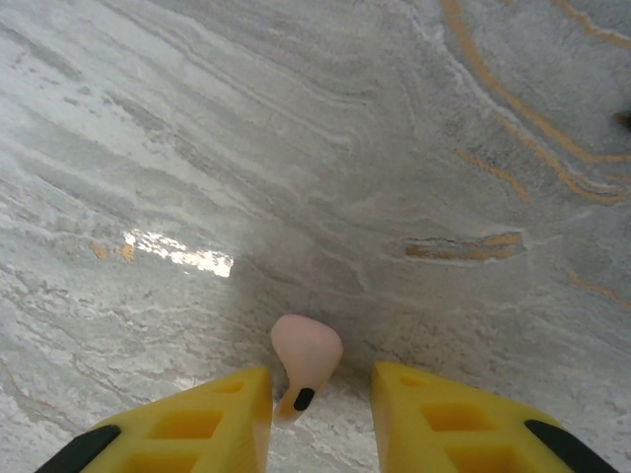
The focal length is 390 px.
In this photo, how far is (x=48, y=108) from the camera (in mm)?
83

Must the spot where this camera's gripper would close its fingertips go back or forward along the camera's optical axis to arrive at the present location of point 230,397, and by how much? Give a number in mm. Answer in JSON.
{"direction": "back", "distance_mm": 19}

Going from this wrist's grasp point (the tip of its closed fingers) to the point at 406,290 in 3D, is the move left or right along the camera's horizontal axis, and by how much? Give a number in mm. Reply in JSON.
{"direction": "right", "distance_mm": 19}

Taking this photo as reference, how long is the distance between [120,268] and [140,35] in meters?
0.053

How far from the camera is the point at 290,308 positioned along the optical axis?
91mm

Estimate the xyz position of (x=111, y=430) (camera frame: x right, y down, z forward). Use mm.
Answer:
(-34, 32, 63)

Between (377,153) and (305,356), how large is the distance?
0.159 ft

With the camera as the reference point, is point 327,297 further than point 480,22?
Yes

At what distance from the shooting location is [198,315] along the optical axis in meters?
0.095

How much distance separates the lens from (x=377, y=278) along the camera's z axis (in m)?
0.086

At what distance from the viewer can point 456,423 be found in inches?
2.84

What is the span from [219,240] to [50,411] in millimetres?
78

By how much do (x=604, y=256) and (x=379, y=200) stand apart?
4.8cm

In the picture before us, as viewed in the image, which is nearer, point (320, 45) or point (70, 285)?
point (320, 45)

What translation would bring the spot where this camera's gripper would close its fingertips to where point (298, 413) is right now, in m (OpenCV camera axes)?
(-0.006, 0.008, 0.002)

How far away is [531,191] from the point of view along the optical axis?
0.076 meters

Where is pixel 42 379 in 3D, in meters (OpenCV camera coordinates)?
(-0.078, 0.041, 0.108)

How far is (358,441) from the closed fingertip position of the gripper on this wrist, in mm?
22

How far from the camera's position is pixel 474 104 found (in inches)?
2.86

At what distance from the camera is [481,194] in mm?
78

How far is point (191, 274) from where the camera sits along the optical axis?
9.2cm

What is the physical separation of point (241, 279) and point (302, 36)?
53 mm

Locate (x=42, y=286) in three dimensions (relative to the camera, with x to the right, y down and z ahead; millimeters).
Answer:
(-71, 13, 98)
